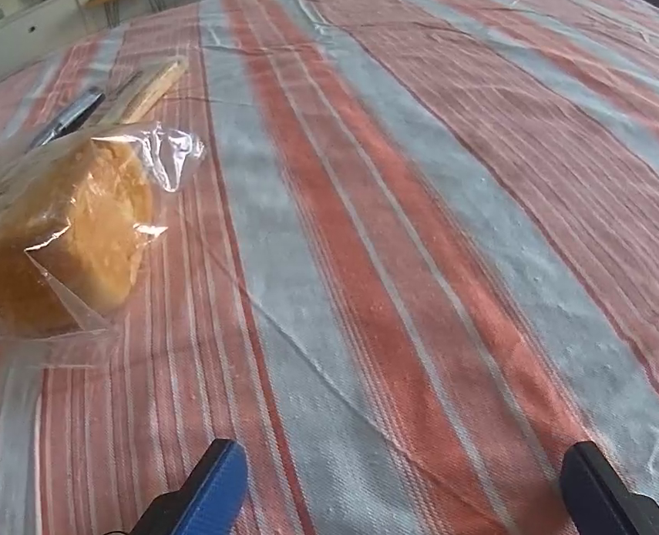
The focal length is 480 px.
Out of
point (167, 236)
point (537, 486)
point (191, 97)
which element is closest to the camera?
point (537, 486)

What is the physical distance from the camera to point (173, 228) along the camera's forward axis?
19.0cm

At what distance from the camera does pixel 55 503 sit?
114mm

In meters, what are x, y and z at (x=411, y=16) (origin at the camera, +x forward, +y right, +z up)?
(0.351, 0.060, 0.210)

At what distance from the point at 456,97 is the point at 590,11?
280 mm

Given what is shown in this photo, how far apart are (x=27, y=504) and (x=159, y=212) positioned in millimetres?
129

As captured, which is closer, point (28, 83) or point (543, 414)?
point (543, 414)

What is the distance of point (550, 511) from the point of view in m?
0.096

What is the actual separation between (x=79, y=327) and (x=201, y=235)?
60 millimetres

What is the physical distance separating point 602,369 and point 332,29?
1.040 ft

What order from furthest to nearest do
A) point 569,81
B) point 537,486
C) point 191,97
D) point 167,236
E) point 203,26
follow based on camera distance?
point 203,26 > point 191,97 > point 569,81 > point 167,236 > point 537,486

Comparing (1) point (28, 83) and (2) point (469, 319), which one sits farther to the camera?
(1) point (28, 83)

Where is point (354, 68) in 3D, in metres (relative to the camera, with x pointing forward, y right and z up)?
(0.279, 0.012, 0.125)

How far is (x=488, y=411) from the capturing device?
11.8cm

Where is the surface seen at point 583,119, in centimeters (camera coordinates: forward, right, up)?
(21.8, 13.0, 8.2)

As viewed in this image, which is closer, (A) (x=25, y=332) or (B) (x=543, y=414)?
(B) (x=543, y=414)

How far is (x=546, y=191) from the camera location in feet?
0.585

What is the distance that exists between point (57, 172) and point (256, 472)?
0.378ft

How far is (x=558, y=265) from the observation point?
0.151m

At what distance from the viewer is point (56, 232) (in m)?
0.128

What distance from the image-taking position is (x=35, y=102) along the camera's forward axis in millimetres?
354

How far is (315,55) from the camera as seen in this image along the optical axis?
299 millimetres

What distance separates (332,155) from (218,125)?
77 millimetres
